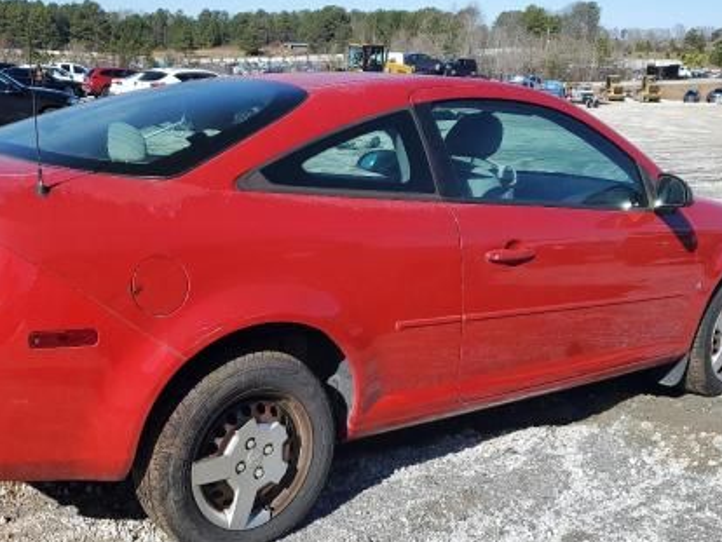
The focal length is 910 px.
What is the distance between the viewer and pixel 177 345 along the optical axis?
259 cm

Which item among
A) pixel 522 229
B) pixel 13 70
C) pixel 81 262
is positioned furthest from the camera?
pixel 13 70

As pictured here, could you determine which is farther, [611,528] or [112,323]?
[611,528]

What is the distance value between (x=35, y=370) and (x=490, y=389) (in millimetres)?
1811

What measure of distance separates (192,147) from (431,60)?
209ft

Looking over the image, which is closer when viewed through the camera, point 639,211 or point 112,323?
point 112,323

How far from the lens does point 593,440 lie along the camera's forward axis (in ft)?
13.5

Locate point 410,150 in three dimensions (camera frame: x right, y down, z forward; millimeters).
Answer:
(178, -434, 3326)

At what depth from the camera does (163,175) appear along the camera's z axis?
2.79 metres

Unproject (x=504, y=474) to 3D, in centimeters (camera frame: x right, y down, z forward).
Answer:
(59, 83, 369)

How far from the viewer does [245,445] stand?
2.90m

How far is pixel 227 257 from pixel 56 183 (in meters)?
0.54

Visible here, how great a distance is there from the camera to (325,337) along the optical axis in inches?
118

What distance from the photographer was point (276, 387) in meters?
2.88

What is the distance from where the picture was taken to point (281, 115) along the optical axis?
3076mm

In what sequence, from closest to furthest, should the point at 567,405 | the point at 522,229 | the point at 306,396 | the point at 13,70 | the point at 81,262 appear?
the point at 81,262 < the point at 306,396 < the point at 522,229 < the point at 567,405 < the point at 13,70

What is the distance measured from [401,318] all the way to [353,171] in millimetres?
533

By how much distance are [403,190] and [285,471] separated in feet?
3.49

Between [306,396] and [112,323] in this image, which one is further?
[306,396]

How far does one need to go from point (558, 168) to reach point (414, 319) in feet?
4.23

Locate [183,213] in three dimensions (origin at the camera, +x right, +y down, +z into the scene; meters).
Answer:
(-0.53, -0.17, 2.68)

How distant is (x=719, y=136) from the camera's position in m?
26.9

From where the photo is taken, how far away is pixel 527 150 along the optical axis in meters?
4.03
